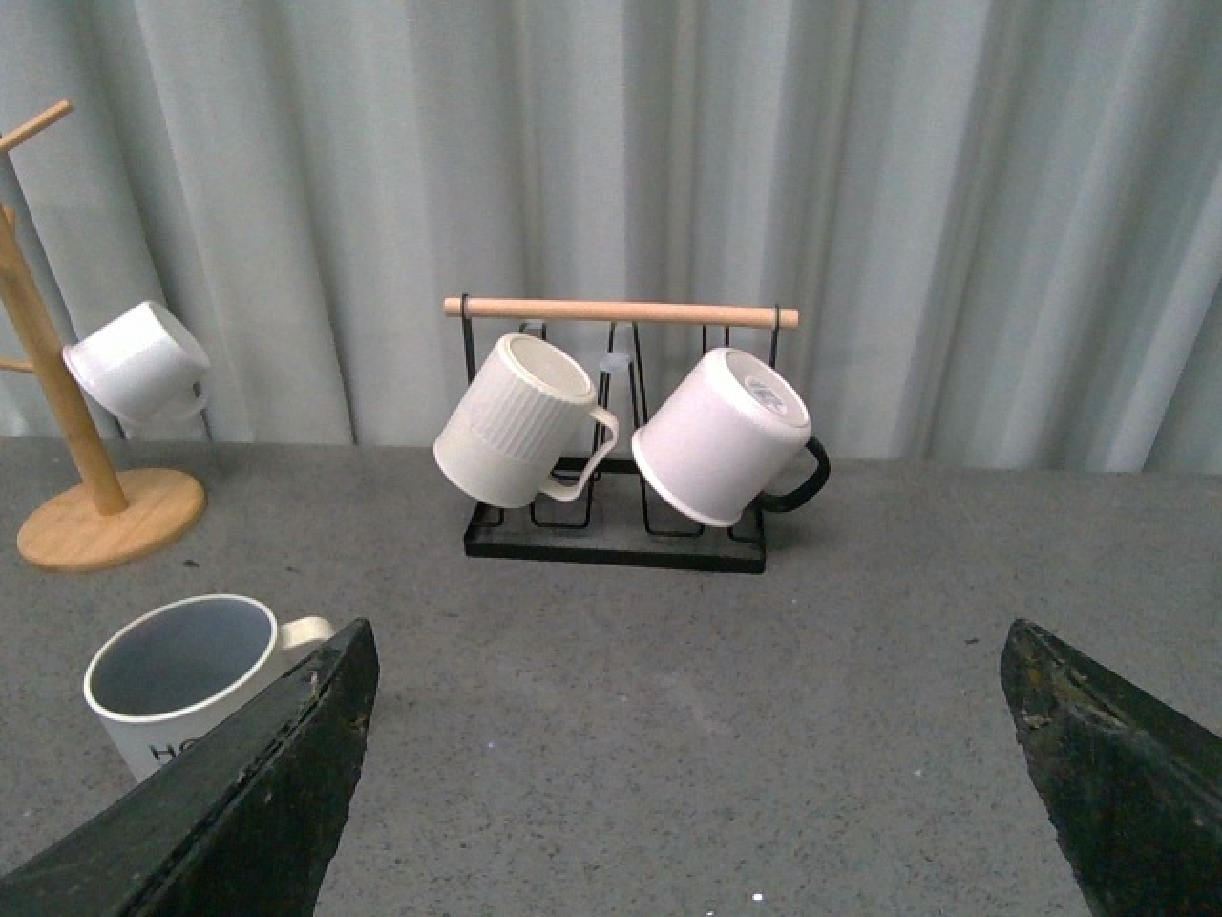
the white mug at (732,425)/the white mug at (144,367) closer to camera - the white mug at (732,425)
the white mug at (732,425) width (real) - 11.1 cm
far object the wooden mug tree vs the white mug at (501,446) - the wooden mug tree
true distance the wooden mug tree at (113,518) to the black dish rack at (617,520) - 40.5 cm
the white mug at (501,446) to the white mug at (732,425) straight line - 15.1 cm
